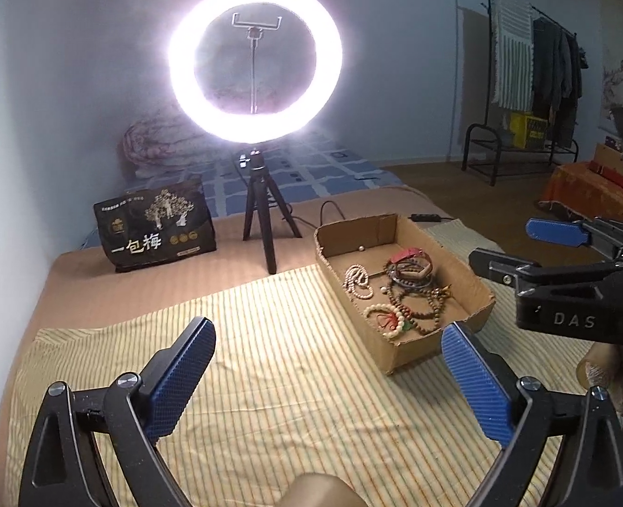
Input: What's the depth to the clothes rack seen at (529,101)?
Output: approximately 146.1 cm
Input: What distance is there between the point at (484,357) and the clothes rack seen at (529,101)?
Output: approximately 240.2 cm
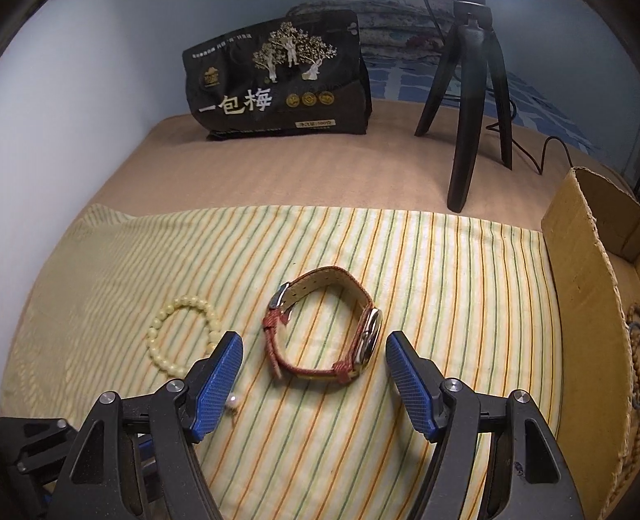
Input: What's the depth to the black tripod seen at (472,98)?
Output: approximately 13.3 cm
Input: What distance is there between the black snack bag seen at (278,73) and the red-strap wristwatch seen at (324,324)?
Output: approximately 26.5 cm
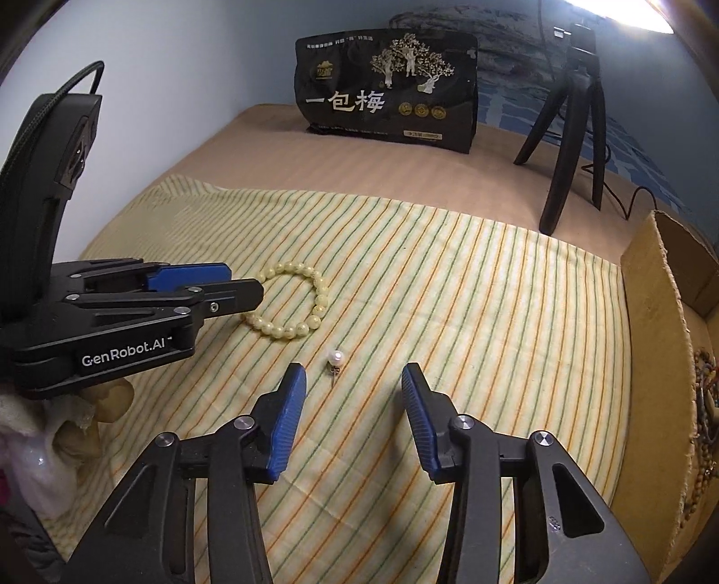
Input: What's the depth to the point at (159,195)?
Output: approximately 29.2 cm
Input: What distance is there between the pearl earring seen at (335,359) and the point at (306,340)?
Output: approximately 2.4 cm
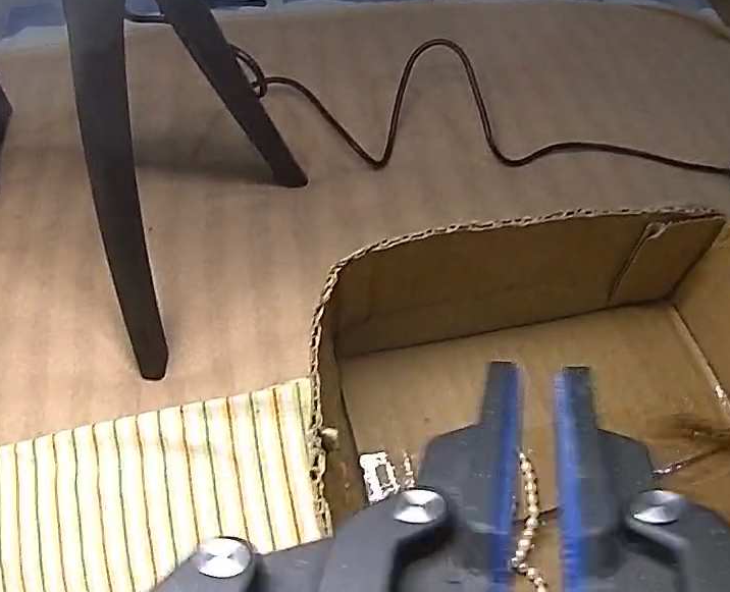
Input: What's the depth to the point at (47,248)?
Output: approximately 28.0 cm
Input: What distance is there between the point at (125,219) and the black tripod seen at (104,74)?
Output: approximately 5.3 cm
